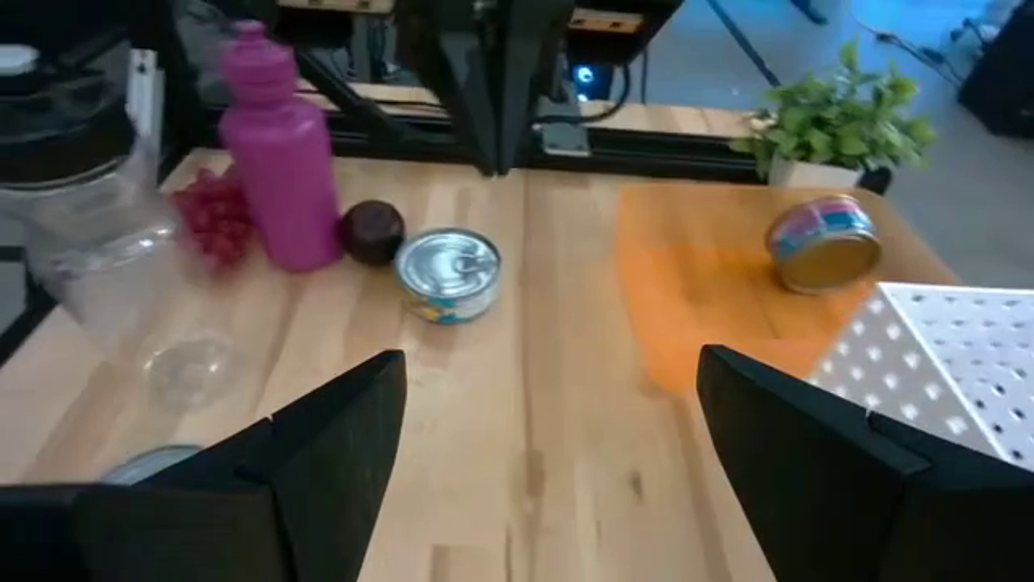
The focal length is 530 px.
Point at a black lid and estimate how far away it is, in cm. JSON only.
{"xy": [67, 128], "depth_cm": 22.4}
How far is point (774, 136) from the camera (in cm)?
50.6
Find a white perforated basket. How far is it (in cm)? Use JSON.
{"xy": [928, 361], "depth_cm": 27.3}
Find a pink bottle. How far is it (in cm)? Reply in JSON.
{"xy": [275, 134], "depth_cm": 37.1}
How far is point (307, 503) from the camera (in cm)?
6.5
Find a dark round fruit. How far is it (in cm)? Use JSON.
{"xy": [372, 228], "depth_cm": 44.1}
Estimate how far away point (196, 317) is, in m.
0.413
